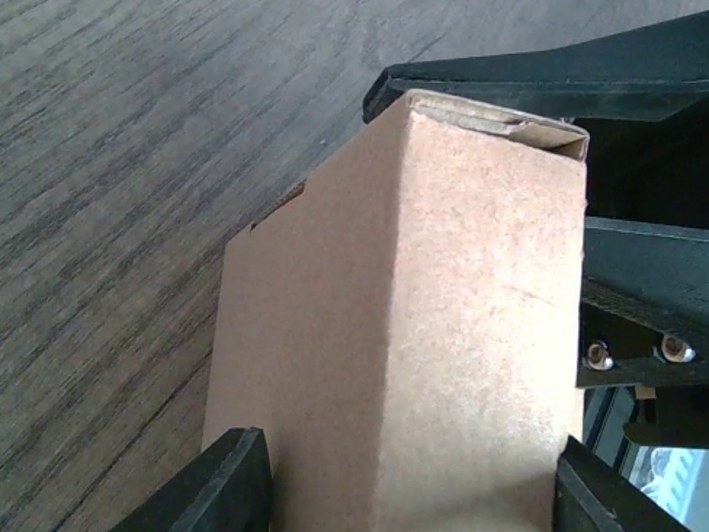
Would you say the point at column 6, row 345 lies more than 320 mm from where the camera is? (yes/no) no
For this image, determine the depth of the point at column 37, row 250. ~160 mm
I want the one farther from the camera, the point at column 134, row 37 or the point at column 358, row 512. the point at column 134, row 37
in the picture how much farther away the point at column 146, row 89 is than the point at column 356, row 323 ~100 mm
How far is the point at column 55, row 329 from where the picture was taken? ~162 mm
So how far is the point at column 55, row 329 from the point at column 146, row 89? ~77 mm
